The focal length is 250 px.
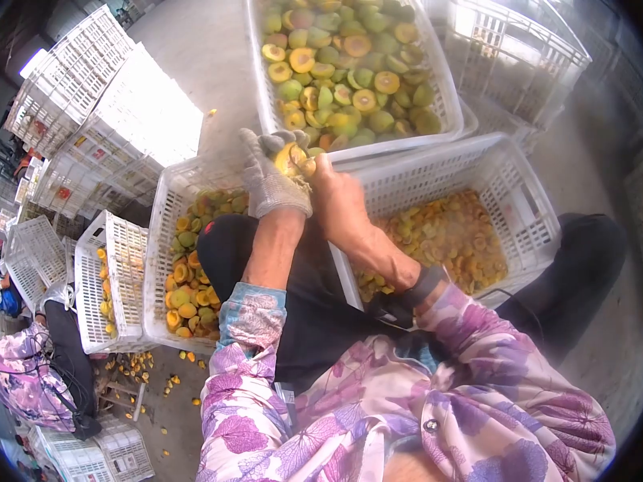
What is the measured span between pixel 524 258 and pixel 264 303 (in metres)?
0.650

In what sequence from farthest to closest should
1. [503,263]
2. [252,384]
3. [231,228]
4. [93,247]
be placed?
[93,247], [503,263], [231,228], [252,384]

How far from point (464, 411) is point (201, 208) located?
76.3 centimetres

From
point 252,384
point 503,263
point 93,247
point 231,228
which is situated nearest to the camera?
point 252,384

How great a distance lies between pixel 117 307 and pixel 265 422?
65.6 centimetres

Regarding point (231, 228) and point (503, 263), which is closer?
point (231, 228)

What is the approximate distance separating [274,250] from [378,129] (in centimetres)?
32.3

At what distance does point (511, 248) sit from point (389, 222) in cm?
38.3

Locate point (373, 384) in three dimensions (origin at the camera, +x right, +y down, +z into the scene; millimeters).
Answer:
(72, 196, 291)

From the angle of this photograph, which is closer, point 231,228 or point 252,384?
point 252,384

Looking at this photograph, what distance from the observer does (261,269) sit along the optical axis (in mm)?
286

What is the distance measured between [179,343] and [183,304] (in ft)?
0.357

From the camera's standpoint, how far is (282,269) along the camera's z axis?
296 millimetres

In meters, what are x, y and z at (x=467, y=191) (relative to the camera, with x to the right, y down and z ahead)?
(0.453, -0.148, 0.657)

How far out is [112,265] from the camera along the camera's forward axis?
0.597 metres

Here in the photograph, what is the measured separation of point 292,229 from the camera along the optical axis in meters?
0.293

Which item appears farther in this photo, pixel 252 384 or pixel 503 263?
pixel 503 263

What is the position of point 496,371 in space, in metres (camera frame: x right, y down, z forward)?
(0.193, 0.145, 0.191)

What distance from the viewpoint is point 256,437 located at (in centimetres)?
17.2

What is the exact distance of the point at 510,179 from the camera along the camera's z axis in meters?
0.486

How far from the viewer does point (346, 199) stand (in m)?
0.299

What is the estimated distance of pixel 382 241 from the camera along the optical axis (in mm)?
306

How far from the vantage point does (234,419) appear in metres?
0.186
